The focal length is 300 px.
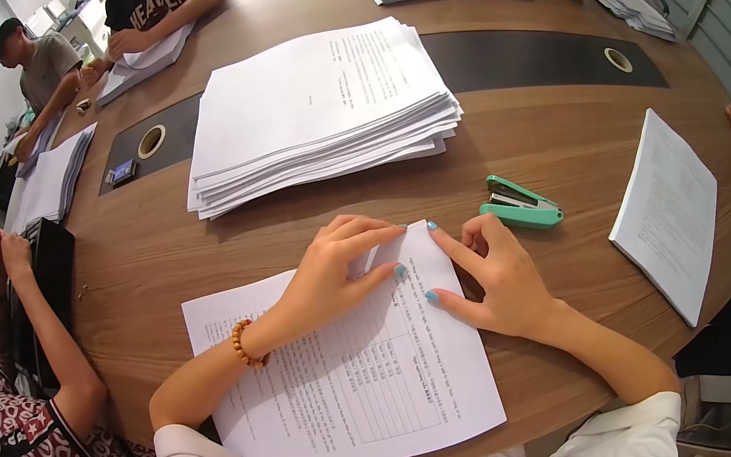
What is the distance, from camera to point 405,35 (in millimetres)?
343

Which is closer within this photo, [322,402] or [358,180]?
[322,402]

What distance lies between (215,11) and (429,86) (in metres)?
0.61

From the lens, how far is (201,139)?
32.8cm

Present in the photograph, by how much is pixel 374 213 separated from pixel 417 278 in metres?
0.09

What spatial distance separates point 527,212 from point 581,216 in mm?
82

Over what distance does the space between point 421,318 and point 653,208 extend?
0.34 m

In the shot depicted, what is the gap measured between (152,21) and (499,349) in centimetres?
112.2

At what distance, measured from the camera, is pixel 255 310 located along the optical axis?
0.932 feet

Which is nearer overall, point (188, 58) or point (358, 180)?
point (358, 180)

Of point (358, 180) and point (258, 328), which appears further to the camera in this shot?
point (358, 180)

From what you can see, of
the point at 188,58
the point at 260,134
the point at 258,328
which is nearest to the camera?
the point at 258,328

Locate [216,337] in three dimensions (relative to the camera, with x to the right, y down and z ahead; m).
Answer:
(-0.161, 0.119, 0.276)

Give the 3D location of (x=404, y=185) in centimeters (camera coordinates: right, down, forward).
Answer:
(4.3, -4.8, 32.4)

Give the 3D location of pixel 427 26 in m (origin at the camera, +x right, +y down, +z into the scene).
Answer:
(0.099, -0.329, 0.396)

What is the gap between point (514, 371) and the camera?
9.52 inches

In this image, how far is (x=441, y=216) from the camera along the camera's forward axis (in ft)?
0.99

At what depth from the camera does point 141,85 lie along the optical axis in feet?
1.58

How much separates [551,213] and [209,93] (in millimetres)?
471

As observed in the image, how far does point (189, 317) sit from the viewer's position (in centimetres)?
28.6

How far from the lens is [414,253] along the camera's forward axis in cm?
27.8

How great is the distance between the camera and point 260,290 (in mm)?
289

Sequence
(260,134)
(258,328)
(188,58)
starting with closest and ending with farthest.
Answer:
(258,328) < (260,134) < (188,58)
